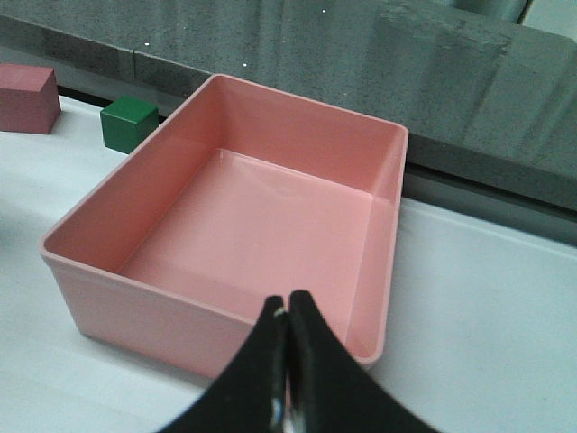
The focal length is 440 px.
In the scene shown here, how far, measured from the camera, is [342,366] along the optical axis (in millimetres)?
78

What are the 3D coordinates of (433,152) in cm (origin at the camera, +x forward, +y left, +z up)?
(52.9, -17.5, 6.4)

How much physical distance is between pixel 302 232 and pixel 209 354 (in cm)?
20.2

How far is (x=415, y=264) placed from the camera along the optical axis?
0.49 meters

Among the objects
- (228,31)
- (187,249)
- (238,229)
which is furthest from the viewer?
(228,31)

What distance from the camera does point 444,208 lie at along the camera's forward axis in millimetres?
581

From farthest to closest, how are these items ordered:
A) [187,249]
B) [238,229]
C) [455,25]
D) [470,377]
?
1. [455,25]
2. [238,229]
3. [187,249]
4. [470,377]

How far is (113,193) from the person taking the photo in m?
0.37

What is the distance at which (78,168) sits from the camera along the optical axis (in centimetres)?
51.7

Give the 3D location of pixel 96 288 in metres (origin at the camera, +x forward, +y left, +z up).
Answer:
(0.305, 0.130, -0.056)

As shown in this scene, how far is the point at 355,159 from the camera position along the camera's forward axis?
54.8cm

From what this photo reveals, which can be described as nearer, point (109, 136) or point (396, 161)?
point (396, 161)

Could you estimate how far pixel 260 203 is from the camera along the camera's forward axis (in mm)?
519

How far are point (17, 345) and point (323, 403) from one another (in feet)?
1.18

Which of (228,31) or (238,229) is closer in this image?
(238,229)

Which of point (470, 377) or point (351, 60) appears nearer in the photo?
point (470, 377)

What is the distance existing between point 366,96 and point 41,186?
1.313ft

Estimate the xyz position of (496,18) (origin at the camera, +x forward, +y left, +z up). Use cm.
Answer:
(100.9, -47.4, 42.2)

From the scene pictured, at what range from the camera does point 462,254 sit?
51.8cm

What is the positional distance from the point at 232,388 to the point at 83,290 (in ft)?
0.91

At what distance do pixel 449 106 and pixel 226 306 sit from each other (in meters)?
0.40

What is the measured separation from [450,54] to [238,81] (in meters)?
0.42

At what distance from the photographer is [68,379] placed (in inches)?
13.14
